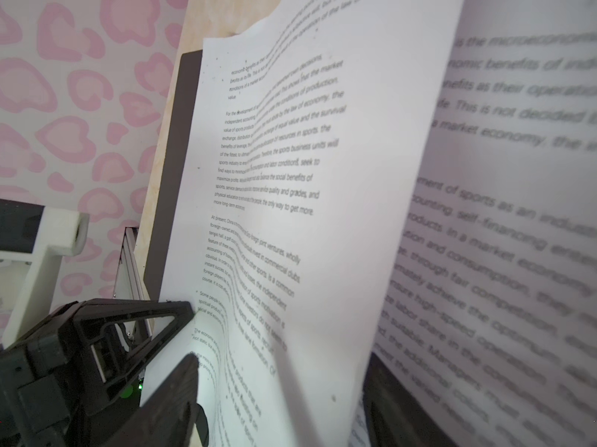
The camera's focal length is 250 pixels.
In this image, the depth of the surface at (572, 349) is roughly 7 centimetres.
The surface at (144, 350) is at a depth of 19 centimetres.
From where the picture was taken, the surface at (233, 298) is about 16 centimetres away.
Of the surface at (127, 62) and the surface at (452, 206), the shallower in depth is the surface at (452, 206).
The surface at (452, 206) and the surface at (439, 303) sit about 3 centimetres from each other.
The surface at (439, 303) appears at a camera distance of 9 centimetres.
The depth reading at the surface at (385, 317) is 10 centimetres.
